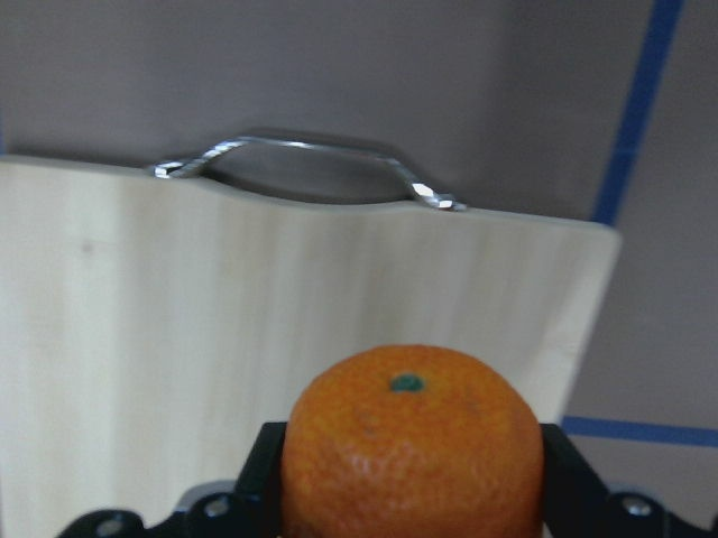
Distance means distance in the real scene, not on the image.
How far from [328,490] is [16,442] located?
0.19m

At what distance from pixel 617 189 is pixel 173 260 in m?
0.17

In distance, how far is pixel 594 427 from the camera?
23.7 cm

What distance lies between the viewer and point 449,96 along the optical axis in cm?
19.0

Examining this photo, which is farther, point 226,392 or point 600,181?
point 226,392

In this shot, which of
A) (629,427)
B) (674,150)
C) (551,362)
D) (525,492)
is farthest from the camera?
(629,427)

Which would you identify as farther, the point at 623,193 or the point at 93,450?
the point at 93,450

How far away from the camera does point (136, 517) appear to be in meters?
0.11

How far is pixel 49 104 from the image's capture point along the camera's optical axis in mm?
195

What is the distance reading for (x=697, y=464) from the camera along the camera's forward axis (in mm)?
243

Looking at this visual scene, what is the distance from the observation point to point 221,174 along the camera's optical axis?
7.87 inches

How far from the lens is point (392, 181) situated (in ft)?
0.65

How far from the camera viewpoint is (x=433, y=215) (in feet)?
0.65

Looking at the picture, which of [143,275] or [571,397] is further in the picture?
[571,397]

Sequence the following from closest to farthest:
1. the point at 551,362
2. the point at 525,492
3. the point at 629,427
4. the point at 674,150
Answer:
the point at 525,492, the point at 674,150, the point at 551,362, the point at 629,427

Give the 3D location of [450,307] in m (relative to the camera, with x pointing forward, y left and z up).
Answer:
(0.208, -0.035, -0.015)

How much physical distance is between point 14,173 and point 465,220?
0.17 m

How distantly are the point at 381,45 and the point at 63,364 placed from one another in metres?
0.19

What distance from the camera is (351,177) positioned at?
199mm

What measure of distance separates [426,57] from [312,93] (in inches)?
1.70

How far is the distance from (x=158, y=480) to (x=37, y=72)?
180mm

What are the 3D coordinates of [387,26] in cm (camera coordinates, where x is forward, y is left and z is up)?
(18.3, -0.9, 8.6)

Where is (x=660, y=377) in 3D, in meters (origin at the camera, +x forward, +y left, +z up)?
(0.228, -0.131, -0.047)
